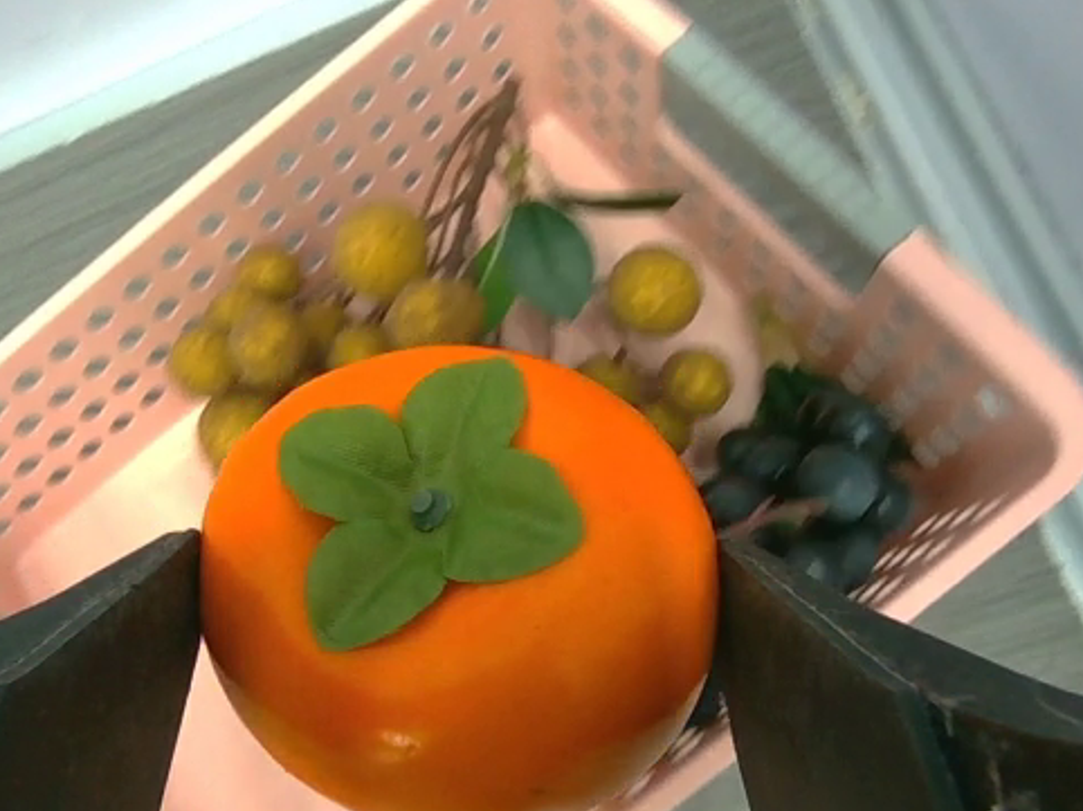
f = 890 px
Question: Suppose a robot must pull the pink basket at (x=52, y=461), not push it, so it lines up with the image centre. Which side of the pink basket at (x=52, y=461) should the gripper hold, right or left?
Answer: Right

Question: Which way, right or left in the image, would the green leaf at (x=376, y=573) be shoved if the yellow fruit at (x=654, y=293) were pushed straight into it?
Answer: Left

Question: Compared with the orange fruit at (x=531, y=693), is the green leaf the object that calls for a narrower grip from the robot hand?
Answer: Yes

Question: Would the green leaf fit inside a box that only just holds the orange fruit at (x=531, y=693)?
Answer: Yes

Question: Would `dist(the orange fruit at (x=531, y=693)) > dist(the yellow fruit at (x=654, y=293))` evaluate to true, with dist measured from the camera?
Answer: No

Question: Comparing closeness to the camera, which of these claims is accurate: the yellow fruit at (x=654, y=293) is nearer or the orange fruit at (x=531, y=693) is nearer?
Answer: The orange fruit is nearer

